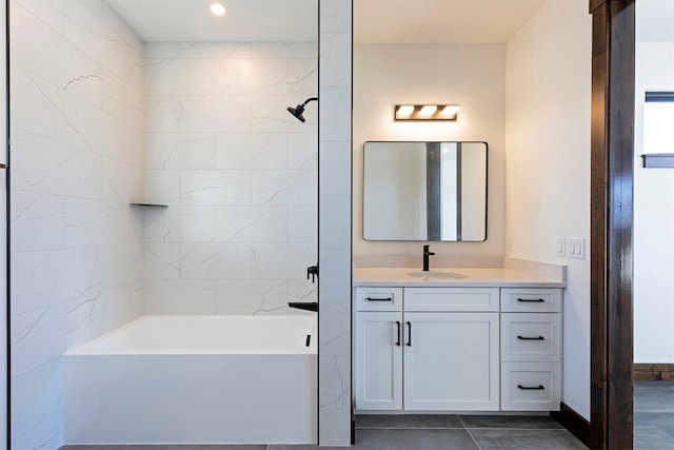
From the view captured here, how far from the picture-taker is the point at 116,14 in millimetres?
2479

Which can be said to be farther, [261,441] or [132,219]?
[132,219]

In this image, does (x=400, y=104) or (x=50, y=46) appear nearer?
(x=50, y=46)

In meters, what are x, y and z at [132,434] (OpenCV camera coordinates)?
(-1.09, 1.11, 1.97)

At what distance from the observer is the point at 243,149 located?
2828 millimetres

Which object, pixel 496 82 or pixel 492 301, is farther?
pixel 496 82

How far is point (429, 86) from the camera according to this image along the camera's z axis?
9.52ft

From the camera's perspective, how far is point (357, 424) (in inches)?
87.4

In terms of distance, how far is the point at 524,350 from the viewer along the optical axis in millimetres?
2236

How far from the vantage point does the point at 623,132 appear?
1.83 m

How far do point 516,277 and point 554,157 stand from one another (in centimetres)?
79

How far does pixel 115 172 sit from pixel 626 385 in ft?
10.4

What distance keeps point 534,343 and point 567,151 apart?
115cm

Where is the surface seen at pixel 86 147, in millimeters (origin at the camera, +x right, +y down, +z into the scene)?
(-1469, -458, 2188)

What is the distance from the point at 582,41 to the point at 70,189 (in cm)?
291

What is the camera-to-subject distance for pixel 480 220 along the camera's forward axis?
114 inches

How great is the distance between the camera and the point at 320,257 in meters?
1.98

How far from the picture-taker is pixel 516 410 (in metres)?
2.24

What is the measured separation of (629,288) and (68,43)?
3185mm

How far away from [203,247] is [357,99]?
1636 mm

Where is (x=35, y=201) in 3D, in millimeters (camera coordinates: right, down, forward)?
(-1462, -112, 1805)
